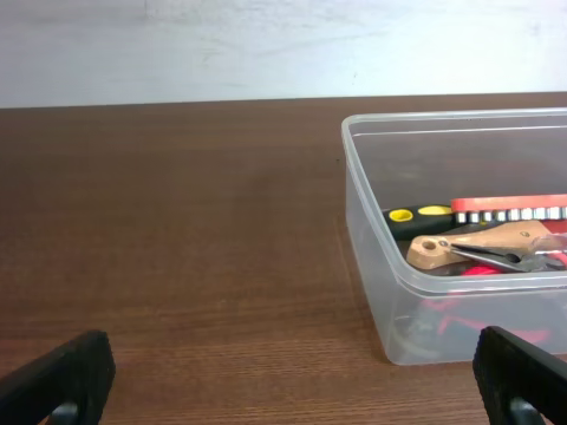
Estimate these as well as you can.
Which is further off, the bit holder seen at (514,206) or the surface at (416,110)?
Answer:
surface at (416,110)
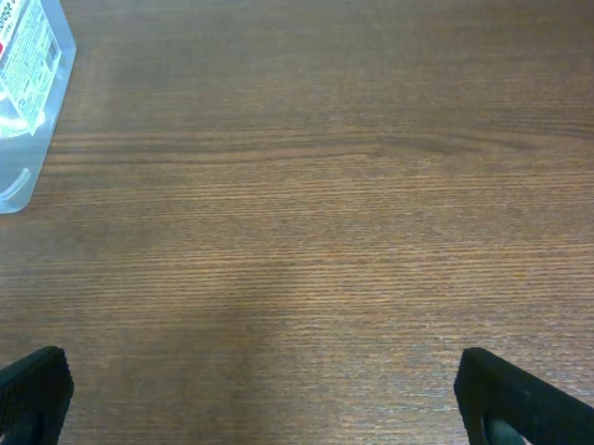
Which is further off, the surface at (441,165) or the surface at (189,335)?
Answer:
surface at (441,165)
